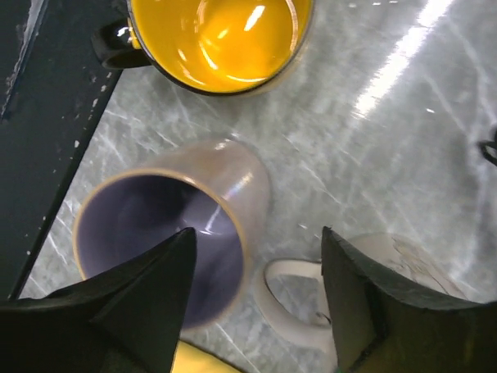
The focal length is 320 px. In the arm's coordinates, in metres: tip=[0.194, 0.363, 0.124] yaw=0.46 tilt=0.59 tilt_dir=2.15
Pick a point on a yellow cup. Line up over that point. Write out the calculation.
Yellow cup: pixel (215, 47)
Spot straight below the gripper: (257, 231)
Error right in the image: about -0.039 m
Error up in the image: about 0.094 m
Image right, in the arm's axes = (cos(yaw), sin(yaw)) = (cos(0.46), sin(0.46)) = (0.896, 0.444)
Image up, in the arm's axes = (-sin(yaw), cos(yaw)) = (-0.444, 0.896)
Move = error right * image right + error up * image up = -0.039 * (0.896, 0.444) + 0.094 * (-0.444, 0.896) = (-0.077, 0.067) m
Target = tip + move = (0.194, 0.363) + (-0.077, 0.067) = (0.117, 0.430) m
Distance to move = sqrt((-0.077)^2 + 0.067^2) = 0.102 m
Already lined up (within 0.02 m)? 0.102 >= 0.02, so no
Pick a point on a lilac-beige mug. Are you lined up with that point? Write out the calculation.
Lilac-beige mug: pixel (208, 186)
Spot straight below the gripper: (257, 231)
Error right in the image: about -0.020 m
Error up in the image: about 0.023 m
Image right, in the arm's axes = (cos(yaw), sin(yaw)) = (cos(0.46), sin(0.46)) = (0.896, 0.444)
Image up, in the arm's axes = (-sin(yaw), cos(yaw)) = (-0.444, 0.896)
Move = error right * image right + error up * image up = -0.020 * (0.896, 0.444) + 0.023 * (-0.444, 0.896) = (-0.028, 0.012) m
Target = tip + move = (0.194, 0.363) + (-0.028, 0.012) = (0.166, 0.375) m
Distance to move = sqrt((-0.028)^2 + 0.012^2) = 0.030 m
Lined up (within 0.02 m)? 0.030 >= 0.02, so no
